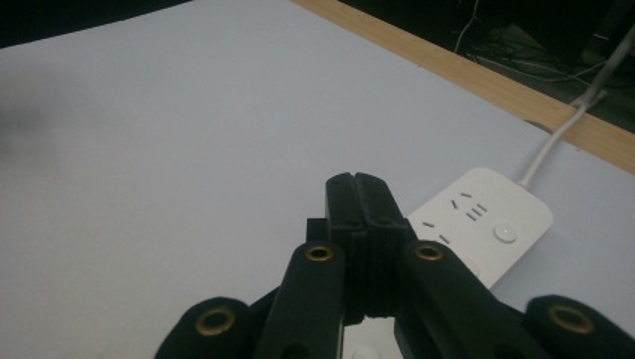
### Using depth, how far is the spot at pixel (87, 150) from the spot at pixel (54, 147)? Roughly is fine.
Looks like 4 centimeters.

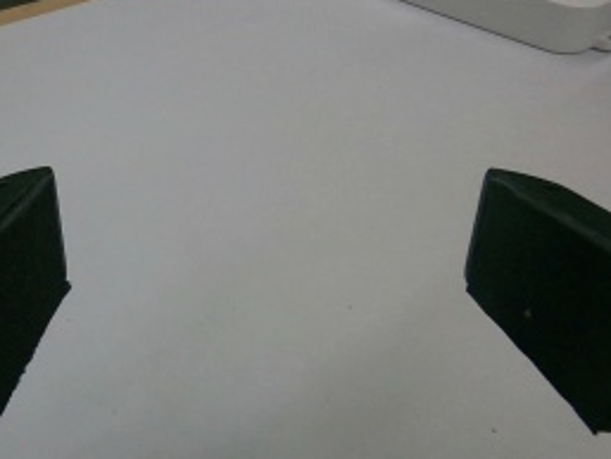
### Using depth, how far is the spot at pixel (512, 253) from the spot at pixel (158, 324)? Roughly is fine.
Looks like 13 centimeters.

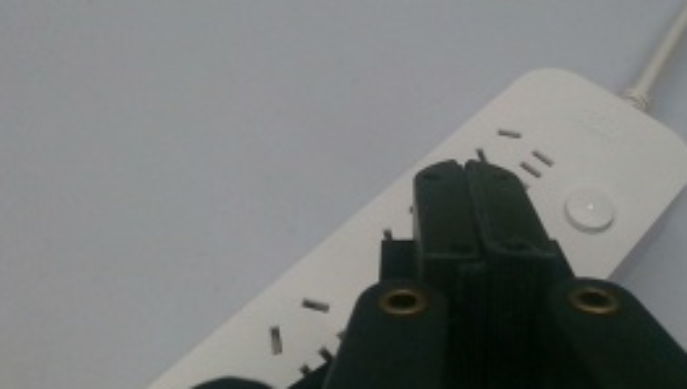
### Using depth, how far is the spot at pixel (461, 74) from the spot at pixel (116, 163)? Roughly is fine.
Looks like 15 centimeters.

